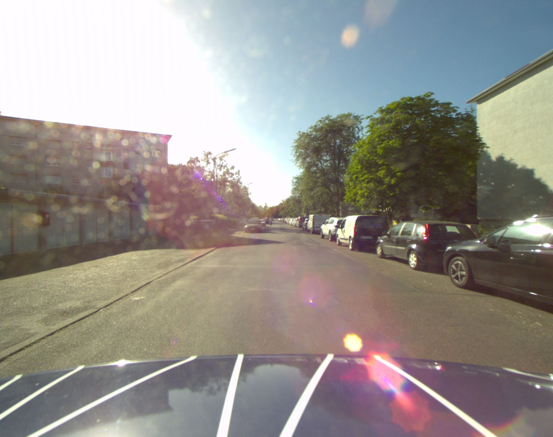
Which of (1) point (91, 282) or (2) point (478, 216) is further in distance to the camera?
(2) point (478, 216)

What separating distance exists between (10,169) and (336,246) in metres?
45.0

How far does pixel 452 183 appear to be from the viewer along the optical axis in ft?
68.2

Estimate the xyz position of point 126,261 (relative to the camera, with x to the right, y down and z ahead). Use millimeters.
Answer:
(-6112, 1742, 10010)

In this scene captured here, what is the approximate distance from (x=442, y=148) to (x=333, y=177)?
29.8 m

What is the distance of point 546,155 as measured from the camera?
2111cm

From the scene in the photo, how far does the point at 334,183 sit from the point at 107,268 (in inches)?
1709

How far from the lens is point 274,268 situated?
8.95 meters

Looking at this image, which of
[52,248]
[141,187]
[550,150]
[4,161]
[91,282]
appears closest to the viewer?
[91,282]

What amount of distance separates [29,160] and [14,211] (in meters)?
34.8

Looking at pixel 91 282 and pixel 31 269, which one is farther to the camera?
pixel 31 269

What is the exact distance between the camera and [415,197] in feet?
66.0

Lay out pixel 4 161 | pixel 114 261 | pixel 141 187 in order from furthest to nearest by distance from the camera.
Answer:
pixel 4 161 > pixel 141 187 > pixel 114 261

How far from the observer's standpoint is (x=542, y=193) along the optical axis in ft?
70.2

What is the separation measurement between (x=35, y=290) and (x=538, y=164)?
29.4 metres

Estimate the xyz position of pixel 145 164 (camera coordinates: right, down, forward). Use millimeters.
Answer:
(-22379, -9125, 42458)

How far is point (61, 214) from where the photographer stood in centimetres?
1280

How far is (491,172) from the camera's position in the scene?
25.8 meters

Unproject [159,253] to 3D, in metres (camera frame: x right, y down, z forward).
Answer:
(-5.92, 1.77, 12.64)

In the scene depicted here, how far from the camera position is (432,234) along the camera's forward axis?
815cm

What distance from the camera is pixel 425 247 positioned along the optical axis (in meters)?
8.07

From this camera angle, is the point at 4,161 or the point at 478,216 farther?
the point at 4,161

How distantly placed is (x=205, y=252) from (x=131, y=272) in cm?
527
